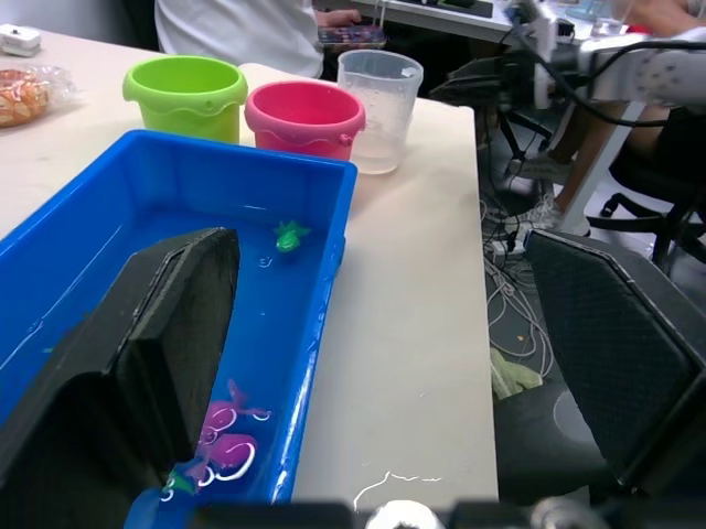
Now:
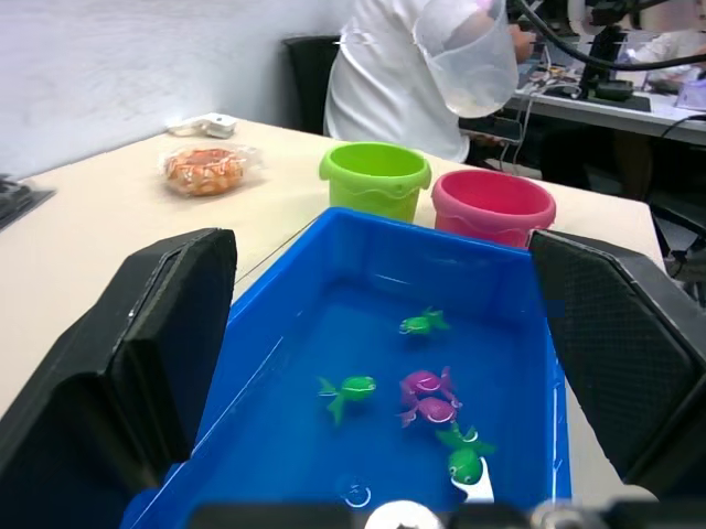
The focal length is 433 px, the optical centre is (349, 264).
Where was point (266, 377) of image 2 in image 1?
[68, 312]
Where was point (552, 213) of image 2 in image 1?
[360, 120]
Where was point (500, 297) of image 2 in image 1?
[311, 205]
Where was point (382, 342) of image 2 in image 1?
hidden
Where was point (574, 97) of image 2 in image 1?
[424, 3]
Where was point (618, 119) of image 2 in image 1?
[463, 25]
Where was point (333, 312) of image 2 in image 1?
[148, 239]
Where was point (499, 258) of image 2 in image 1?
[303, 168]
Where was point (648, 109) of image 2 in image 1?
[489, 15]
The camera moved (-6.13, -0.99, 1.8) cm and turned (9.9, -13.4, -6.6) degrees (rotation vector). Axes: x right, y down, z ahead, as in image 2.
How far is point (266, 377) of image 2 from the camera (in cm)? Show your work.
Match in image 1: (68, 312)
Lens distortion: small
With the camera's turn undone = (68, 312) rotated by (-9.9, 13.4, 6.6) degrees = (182, 355)
Disparity in x = 182 - 266 = -84 px
Pixels from centre = 182 - 349 = -167 px
Depth = (focal length * move right - pixels from centre * move ahead) / disparity = (433 * (-6.13) - (-167) * 1.8) / (-84) = (-2654.29 - (-300.6)) / (-84) = -2353.69 / (-84) = 28.0 cm
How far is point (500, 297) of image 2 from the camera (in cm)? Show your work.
Match in image 1: (311, 205)
Lens distortion: small
With the camera's turn undone = (311, 205) rotated by (-9.9, 13.4, 6.6) degrees = (415, 282)
Disparity in x = 415 - 500 = -85 px
Pixels from centre = 415 - 349 = 66 px
Depth = (focal length * move right - pixels from centre * move ahead) / disparity = (433 * (-6.13) - 66 * 1.8) / (-85) = (-2654.29 - 118.8) / (-85) = -2773.09 / (-85) = 32.6 cm
